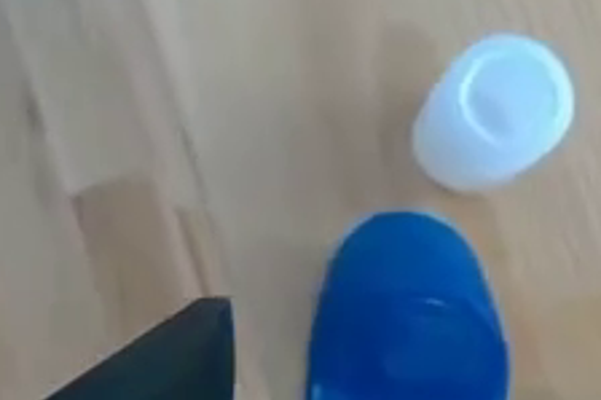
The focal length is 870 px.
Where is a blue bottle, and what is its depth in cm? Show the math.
Location: (406, 344)
Edges: (309, 377), (508, 377)
Size in pixels = 508 - 309 = 199 px
True size: about 3.9 cm
Depth = focal length * true size / size in pixels = 870 * 3.9 / 199 = 17.1 cm
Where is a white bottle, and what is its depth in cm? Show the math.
Location: (495, 116)
Edges: (452, 66), (532, 163)
Size in pixels = sqrt((532 - 452)^2 + (163 - 66)^2) = 126 px
True size: about 3.0 cm
Depth = focal length * true size / size in pixels = 870 * 3.0 / 126 = 20.7 cm
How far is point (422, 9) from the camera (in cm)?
27.1
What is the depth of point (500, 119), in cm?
20.5
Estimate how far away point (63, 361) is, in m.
0.39
